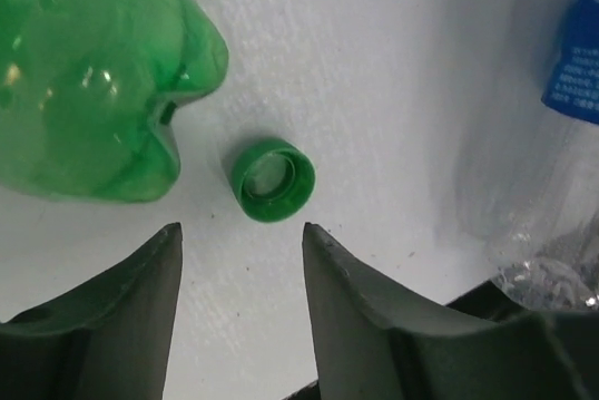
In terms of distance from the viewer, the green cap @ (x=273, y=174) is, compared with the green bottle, farther.
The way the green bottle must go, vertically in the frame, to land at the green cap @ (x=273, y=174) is down.
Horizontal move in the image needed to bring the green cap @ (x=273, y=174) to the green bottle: left.
